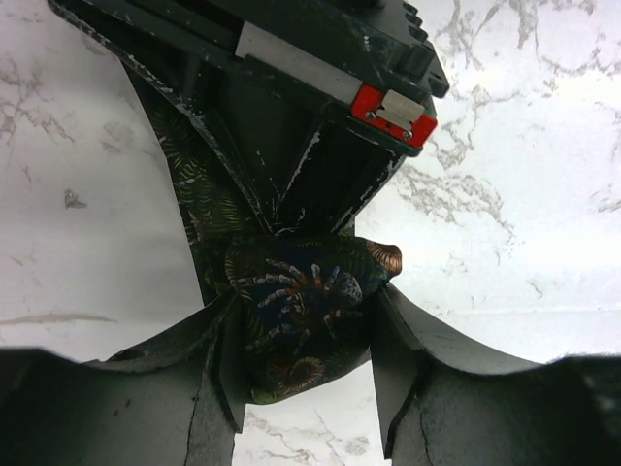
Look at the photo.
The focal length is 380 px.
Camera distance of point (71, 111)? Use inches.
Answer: I'd estimate 5.8 inches.
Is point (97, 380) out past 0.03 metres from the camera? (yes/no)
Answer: yes
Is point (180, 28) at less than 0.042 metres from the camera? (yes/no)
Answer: no
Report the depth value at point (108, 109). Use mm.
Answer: Estimated at 149 millimetres.
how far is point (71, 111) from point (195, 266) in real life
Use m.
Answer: It comes to 0.077 metres.
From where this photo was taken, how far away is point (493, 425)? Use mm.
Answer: That's 52 millimetres.
